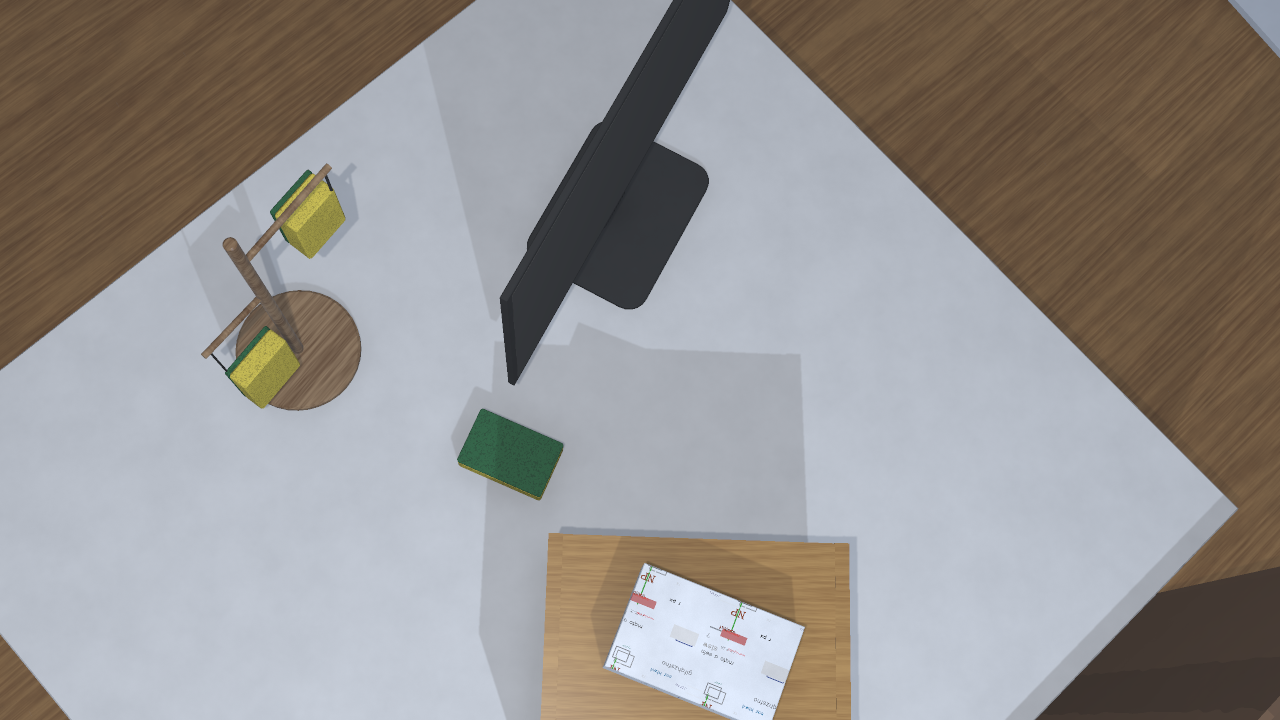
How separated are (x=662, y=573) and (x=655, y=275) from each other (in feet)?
1.619

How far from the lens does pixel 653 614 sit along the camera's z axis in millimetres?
1430

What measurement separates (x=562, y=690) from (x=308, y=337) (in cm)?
57.9

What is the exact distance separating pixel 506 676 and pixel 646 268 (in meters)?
0.535

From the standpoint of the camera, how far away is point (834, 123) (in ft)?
6.210

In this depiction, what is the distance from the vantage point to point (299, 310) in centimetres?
176.7

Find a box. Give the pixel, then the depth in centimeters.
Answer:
(703, 646), 142.5 centimeters

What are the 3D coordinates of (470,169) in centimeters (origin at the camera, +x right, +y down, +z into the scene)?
(-21.9, -24.7, 184.3)

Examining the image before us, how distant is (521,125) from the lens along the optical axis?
6.112 feet

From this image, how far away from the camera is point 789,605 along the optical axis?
58.77 inches

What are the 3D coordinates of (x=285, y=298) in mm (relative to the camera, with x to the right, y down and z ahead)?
(-441, -76, 1770)

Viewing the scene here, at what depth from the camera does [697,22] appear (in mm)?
1618

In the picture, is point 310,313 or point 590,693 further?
point 310,313

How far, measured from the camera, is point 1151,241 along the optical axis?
8.692 feet

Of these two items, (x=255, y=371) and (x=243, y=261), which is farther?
(x=255, y=371)

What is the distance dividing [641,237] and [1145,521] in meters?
0.728

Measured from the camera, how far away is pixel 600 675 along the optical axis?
1462 mm

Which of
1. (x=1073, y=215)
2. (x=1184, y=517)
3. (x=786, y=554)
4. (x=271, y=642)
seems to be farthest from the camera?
(x=1073, y=215)
